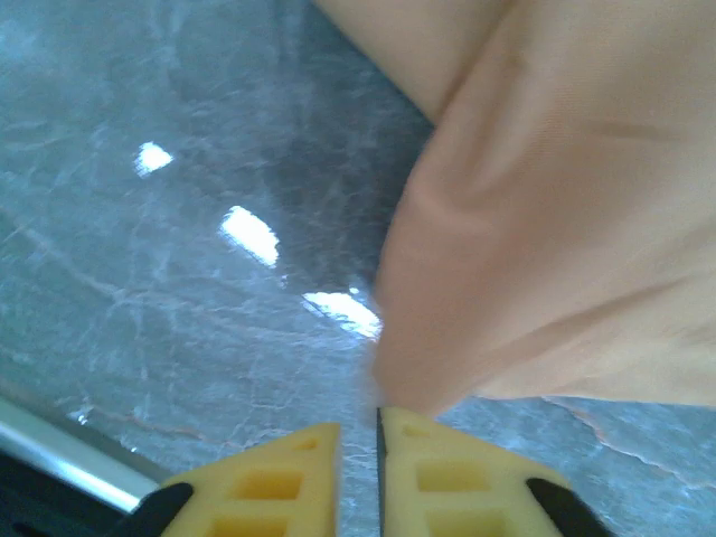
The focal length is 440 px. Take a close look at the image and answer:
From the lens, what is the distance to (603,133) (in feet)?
0.318

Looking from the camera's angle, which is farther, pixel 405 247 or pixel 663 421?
pixel 663 421

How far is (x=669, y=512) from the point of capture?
0.162 m

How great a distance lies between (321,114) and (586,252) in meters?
0.072

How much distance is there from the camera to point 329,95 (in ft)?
0.339

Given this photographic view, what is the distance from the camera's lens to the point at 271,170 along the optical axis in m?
0.111

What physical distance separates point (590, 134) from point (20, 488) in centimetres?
20.5

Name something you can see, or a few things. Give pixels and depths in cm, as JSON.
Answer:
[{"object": "t-shirt", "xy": [559, 224], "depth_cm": 10.4}, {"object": "table", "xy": [168, 280], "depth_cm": 12.3}]

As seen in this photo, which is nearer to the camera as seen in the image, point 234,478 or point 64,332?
point 234,478

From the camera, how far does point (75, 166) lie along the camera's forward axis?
0.110 m

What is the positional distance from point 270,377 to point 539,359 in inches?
3.16

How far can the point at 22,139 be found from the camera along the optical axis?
10.7 centimetres

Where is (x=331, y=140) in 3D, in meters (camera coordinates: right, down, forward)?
(-0.005, -0.032, 0.108)

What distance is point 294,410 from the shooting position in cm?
14.2

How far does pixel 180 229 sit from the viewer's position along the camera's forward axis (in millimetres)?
117

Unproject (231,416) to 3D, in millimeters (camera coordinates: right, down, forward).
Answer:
(-40, 48, 143)

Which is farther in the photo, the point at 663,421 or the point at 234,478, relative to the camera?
the point at 663,421

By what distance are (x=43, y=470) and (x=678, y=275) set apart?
211 mm
